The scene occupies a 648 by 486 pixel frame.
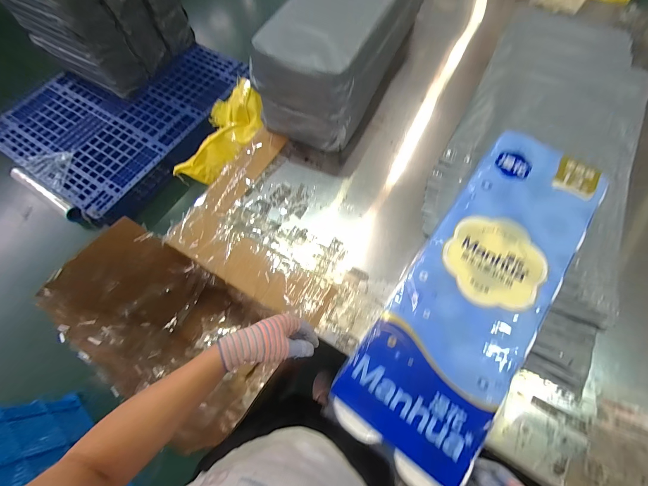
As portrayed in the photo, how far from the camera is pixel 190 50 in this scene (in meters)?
1.981

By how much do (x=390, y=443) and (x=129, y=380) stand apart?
1.474 feet

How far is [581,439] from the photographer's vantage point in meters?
0.463

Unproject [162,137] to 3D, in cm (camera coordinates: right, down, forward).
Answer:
(-94.3, -61.3, 161.4)

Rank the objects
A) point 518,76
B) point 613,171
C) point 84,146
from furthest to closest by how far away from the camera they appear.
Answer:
point 84,146, point 518,76, point 613,171

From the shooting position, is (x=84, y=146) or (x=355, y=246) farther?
(x=84, y=146)

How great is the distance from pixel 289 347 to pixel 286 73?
1.666ft

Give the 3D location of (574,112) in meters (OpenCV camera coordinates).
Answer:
(0.619, -0.322, 0.684)

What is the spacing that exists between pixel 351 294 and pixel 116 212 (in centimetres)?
150.0

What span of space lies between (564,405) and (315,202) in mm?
608

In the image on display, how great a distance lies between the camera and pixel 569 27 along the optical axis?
899 millimetres

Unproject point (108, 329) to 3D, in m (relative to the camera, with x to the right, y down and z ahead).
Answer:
(-0.419, 0.168, 0.539)

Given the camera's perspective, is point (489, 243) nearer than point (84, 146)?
Yes

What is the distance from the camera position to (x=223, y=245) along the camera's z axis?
2.026 feet

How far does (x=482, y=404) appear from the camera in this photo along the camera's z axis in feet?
1.295

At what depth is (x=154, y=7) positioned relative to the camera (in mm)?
1705

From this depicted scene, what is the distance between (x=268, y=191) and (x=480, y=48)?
0.787m

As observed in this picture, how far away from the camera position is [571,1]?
0.945m

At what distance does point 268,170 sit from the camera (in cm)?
70.3

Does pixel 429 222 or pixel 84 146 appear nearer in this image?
pixel 429 222

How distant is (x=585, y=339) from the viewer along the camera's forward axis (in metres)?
0.508

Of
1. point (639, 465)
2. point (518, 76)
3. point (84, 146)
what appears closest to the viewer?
point (639, 465)

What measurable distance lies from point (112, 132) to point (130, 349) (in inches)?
65.22
